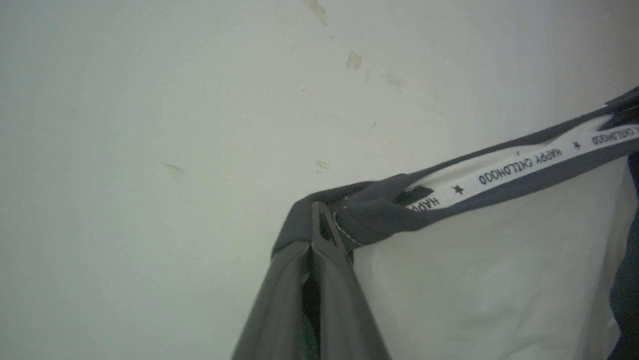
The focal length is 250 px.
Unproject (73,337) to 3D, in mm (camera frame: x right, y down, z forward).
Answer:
(-192, 129, 182)

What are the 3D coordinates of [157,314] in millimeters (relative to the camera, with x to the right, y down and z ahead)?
(-128, 112, 193)

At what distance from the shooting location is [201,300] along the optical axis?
0.636ft

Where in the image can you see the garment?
[474, 280]

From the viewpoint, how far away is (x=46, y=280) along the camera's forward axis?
167 millimetres

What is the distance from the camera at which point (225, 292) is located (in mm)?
194

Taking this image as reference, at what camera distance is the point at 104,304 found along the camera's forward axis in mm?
182

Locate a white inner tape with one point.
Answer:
[518,162]

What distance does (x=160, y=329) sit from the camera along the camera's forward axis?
0.20 m

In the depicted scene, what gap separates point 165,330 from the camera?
0.652ft

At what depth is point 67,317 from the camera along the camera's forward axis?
0.580 ft

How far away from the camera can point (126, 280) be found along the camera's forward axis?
0.18 metres
